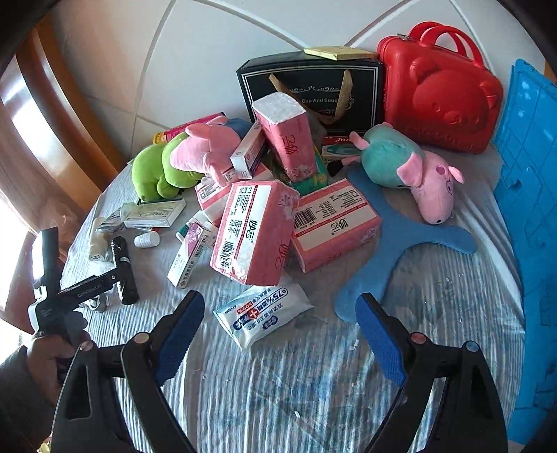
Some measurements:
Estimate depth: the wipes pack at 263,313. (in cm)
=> 24.2 centimetres
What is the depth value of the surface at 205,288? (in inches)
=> 11.7 inches
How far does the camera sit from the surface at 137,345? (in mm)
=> 66 millimetres
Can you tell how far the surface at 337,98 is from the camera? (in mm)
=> 346 millimetres
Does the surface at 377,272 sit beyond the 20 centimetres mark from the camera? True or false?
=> true
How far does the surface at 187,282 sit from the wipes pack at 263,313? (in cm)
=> 13.7 centimetres
